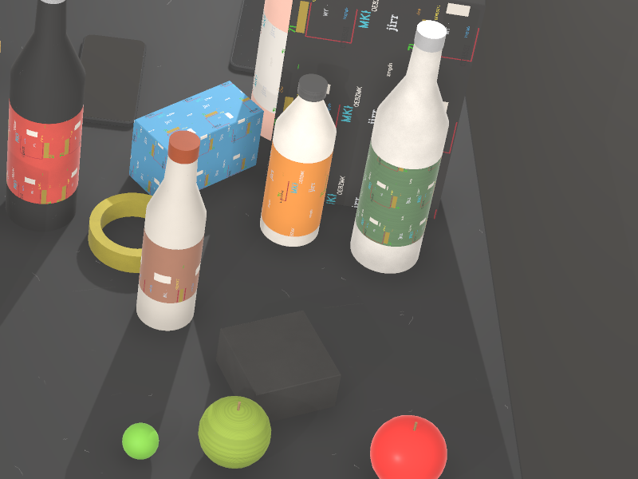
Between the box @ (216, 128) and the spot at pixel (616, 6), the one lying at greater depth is the spot at pixel (616, 6).
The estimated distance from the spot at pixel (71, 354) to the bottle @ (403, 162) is 1.3ft.
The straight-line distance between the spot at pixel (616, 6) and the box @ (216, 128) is 2.2ft.
